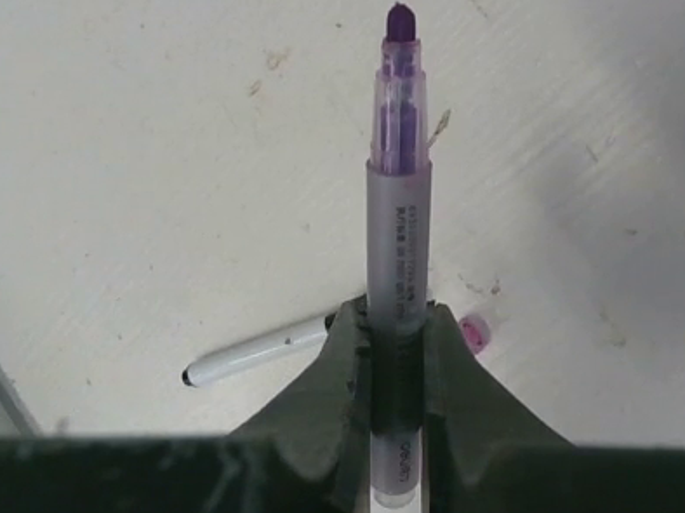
(1) Tell me how far into the scene pixel 244,174 sits, measured from the camera.
Solution: Roughly 26.0 cm.
(2) Which would the camera see as farther away: pixel 301,406 or pixel 232,393?
Solution: Pixel 232,393.
(3) how far is it pixel 21,419 to pixel 232,393
Solution: Roughly 12.2 cm.
(4) What's the camera depth reading for pixel 58,202?
Solution: Roughly 30.4 cm.
(5) How much distance lies between pixel 244,174 and pixel 640,72, point to point?
Solution: Roughly 14.5 cm.
(6) Camera distance of pixel 640,72?
Solution: Roughly 19.4 cm.
(7) In this picture, how far from the camera is pixel 590,440?
Solution: Roughly 21.5 cm.
(8) How far away does pixel 21,419 sit from the point where this was shot?
Solution: Roughly 33.2 cm.
